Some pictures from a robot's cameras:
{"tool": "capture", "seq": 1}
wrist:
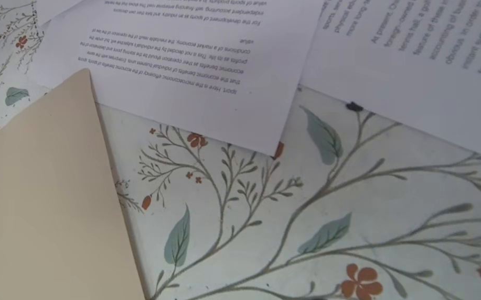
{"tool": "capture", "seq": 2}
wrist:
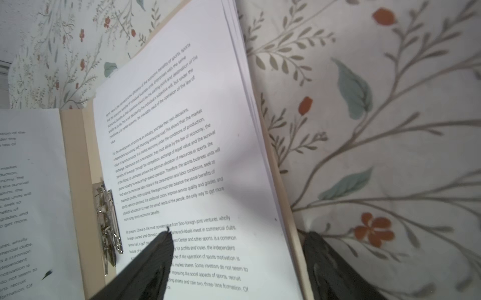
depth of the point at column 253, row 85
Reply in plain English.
The range from the camera to the point at column 253, row 85 is 11.2 cm.
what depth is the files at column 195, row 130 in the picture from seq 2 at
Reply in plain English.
The distance from the camera to the files at column 195, row 130 in the picture from seq 2 comes out to 13.4 cm.
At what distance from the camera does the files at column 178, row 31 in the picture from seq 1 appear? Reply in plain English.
Looking through the camera, the files at column 178, row 31 in the picture from seq 1 is about 24.5 cm away.
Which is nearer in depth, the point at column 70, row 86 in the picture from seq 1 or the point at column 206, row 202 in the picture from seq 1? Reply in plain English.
Of the two, the point at column 70, row 86 in the picture from seq 1 and the point at column 206, row 202 in the picture from seq 1, the one nearest the camera is the point at column 206, row 202 in the picture from seq 1.
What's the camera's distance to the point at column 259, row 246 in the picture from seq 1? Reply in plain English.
The photo places the point at column 259, row 246 in the picture from seq 1 at a depth of 20.0 cm.
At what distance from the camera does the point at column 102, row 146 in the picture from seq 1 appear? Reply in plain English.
The z-distance from the camera to the point at column 102, row 146 in the picture from seq 1 is 23.9 cm.
